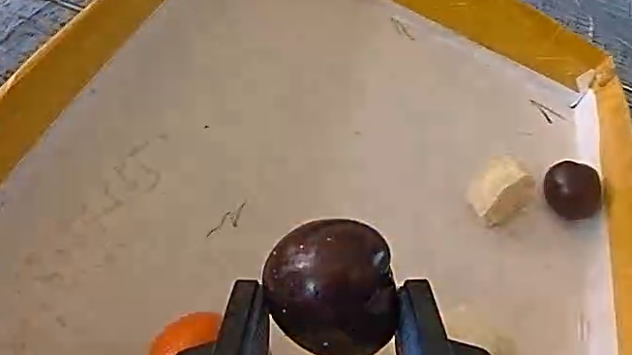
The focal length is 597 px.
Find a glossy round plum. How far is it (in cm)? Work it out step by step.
Position in the image: (329, 303)
Edge pixels: (265, 301), (395, 281)
Apparent size = √((395 − 265)² + (301 − 281)²) = 132 px
Physical size ≈ 2.5 cm
Depth = focal length × physical size ÷ apparent size = 597 × 2.5 ÷ 132 = 11.3 cm
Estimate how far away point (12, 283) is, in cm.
15.6
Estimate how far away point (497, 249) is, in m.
0.24
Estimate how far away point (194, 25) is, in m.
0.26
